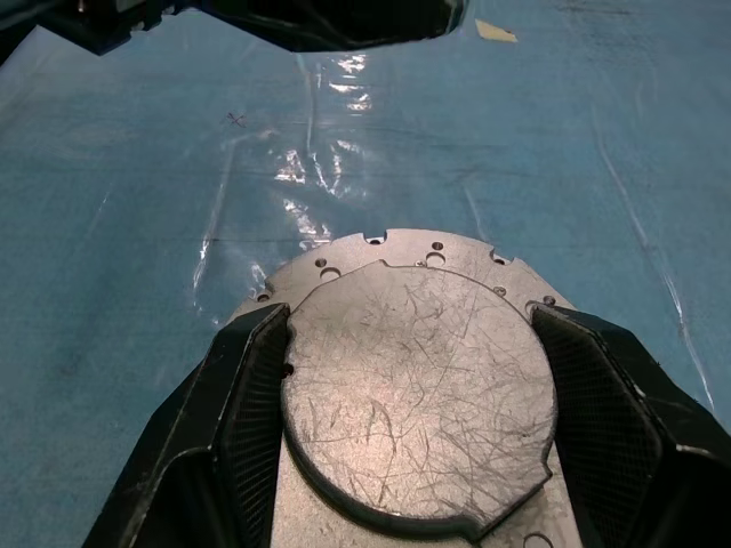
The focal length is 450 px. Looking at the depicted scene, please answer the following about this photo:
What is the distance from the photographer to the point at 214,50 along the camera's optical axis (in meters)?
0.243

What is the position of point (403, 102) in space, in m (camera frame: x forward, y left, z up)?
(0.221, -0.022, 0.086)

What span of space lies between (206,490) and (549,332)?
0.071 meters

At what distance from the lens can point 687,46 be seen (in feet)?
0.898

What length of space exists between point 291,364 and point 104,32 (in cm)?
7.8

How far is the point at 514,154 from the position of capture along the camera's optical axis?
0.659ft

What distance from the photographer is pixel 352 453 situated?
7.6 cm

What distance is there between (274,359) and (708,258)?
0.173 meters

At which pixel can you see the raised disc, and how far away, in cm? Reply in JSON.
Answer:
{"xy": [419, 394], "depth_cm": 8.3}

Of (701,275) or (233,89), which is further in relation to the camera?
(233,89)

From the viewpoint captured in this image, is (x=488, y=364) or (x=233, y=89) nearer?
(x=488, y=364)

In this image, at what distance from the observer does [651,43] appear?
0.898ft

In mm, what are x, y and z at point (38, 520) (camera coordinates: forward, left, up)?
(107, 77, -58)

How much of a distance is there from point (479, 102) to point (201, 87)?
0.455ft

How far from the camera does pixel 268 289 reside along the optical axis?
0.111 metres

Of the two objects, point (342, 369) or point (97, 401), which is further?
point (97, 401)

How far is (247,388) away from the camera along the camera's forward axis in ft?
0.233

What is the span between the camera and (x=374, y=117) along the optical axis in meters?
0.213
